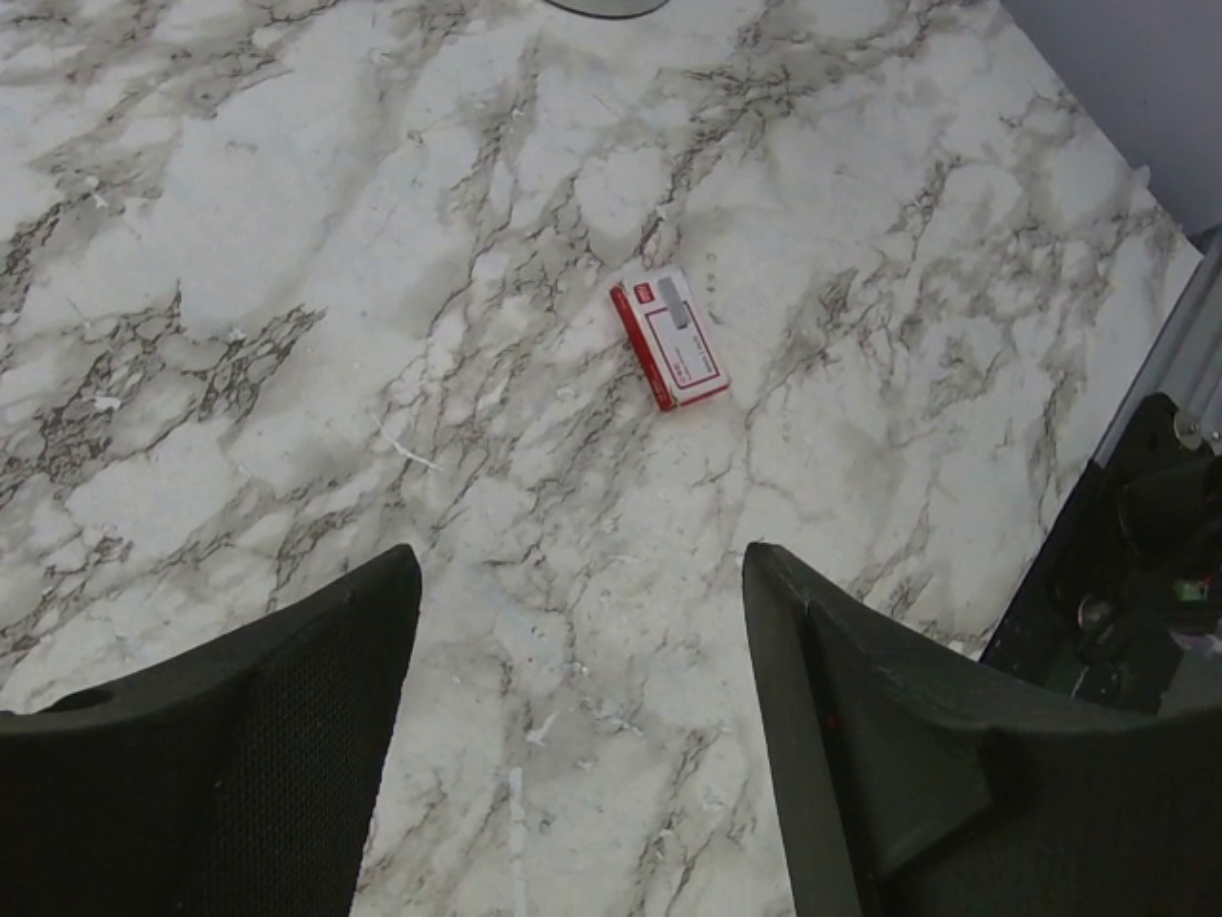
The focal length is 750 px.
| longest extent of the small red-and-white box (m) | 0.069 |
